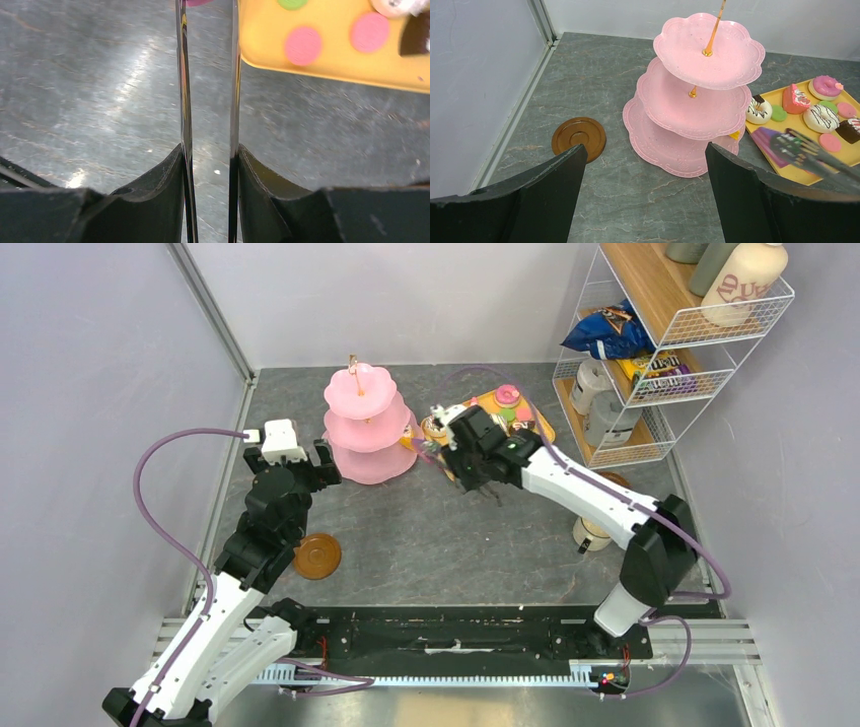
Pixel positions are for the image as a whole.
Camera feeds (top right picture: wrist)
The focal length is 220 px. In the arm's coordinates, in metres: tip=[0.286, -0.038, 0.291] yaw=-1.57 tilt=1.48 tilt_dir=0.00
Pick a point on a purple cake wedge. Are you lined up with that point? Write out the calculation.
Purple cake wedge: pixel (767, 144)
Where the gripper would land if it went straight down: (639, 224)
Error right in the image ≈ 0.210 m
Error up in the image ≈ 0.105 m
Image right, in the arm's axes = (cos(yaw), sin(yaw)) = (cos(-1.57), sin(-1.57)) = (0.001, -1.000)
Image up, in the arm's axes = (-sin(yaw), cos(yaw)) = (1.000, 0.001)
Move = error right × image right + error up × image up = 0.210 × (0.001, -1.000) + 0.105 × (1.000, 0.001) = (0.105, -0.210) m
Goal = tip + move = (0.286, -0.038) + (0.105, -0.210) = (0.391, -0.248) m
Length of the move = √(0.105² + (-0.210)²) = 0.235 m
Lined up (within 0.02 m)? 0.235 ≥ 0.02, so no
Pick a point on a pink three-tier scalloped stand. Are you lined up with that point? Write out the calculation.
Pink three-tier scalloped stand: pixel (688, 101)
Where the gripper would land if it went straight down: (639, 224)
Error right in the image ≈ 0.084 m
Error up in the image ≈ 0.186 m
Image right, in the arm's axes = (cos(yaw), sin(yaw)) = (cos(-1.57), sin(-1.57)) = (0.001, -1.000)
Image up, in the arm's axes = (-sin(yaw), cos(yaw)) = (1.000, 0.001)
Move = error right × image right + error up × image up = 0.084 × (0.001, -1.000) + 0.186 × (1.000, 0.001) = (0.186, -0.084) m
Goal = tip + move = (0.286, -0.038) + (0.186, -0.084) = (0.472, -0.122) m
Length of the move = √(0.186² + (-0.084)²) = 0.204 m
Lined up (within 0.02 m)? 0.204 ≥ 0.02, so no
